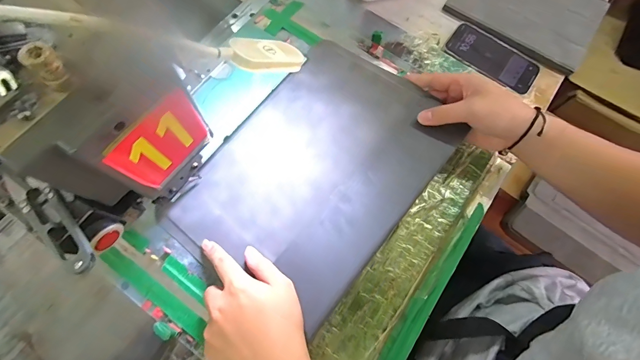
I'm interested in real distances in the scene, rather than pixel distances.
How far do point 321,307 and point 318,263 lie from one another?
46mm

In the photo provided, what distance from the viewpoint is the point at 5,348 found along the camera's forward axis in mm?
345

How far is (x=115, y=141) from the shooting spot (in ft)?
0.649

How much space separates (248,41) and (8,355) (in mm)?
423

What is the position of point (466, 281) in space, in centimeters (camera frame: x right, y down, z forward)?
(23.0, 16.0, 49.3)

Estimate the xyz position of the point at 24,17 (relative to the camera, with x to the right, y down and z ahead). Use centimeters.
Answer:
(-16.9, -9.3, 18.0)

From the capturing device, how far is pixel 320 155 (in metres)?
0.411

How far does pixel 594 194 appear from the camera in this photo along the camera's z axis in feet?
1.229

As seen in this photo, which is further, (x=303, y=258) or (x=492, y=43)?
(x=492, y=43)

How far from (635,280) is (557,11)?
491mm

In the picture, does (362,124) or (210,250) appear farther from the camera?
(362,124)

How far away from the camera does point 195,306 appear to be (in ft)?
1.192

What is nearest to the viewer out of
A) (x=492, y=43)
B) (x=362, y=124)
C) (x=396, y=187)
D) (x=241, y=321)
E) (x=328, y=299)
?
(x=241, y=321)

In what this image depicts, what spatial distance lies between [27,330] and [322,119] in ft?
1.390

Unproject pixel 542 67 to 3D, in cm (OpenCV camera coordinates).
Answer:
(35.6, -17.9, 50.2)

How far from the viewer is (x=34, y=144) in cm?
17.7

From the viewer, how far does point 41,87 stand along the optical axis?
185mm

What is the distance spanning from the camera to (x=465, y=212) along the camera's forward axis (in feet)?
1.381

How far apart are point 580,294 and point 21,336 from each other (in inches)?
29.72

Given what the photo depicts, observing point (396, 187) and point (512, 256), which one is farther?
point (512, 256)

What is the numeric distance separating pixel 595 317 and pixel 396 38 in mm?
429

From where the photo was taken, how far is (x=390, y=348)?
0.372 metres

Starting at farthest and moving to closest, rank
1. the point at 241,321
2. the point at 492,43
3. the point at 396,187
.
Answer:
the point at 492,43, the point at 396,187, the point at 241,321
